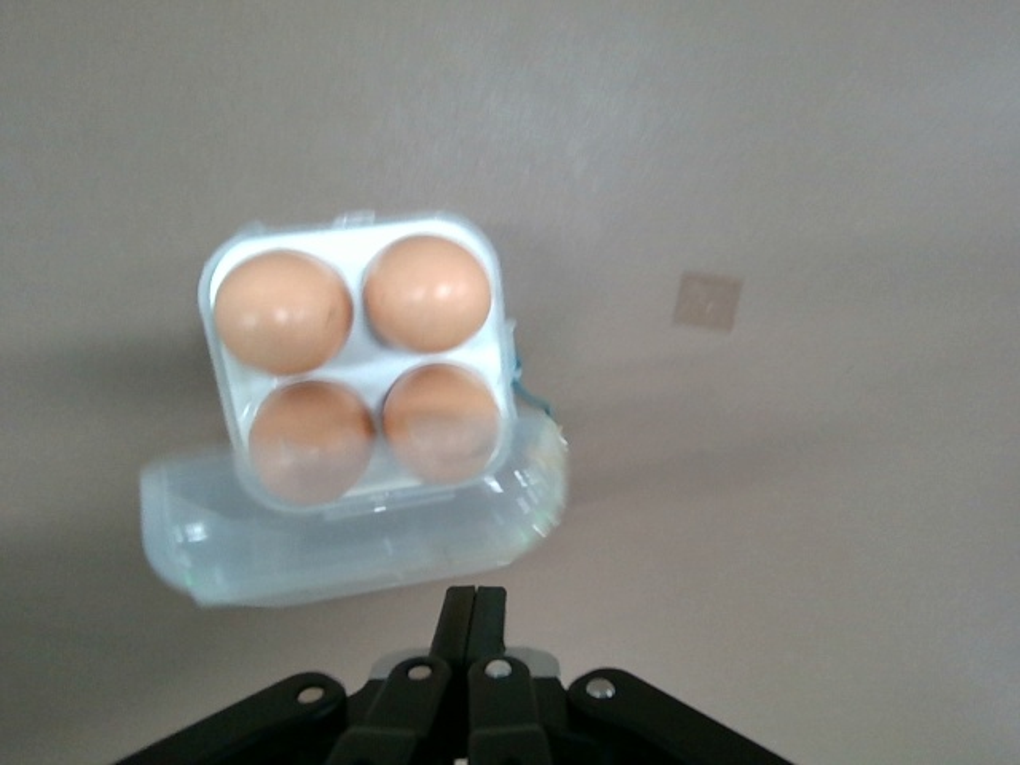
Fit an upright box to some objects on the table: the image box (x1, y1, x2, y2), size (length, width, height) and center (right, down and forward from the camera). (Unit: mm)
clear plastic egg container: [199, 214, 516, 513]; [104, 98, 60]; [-52, -8, 226] mm

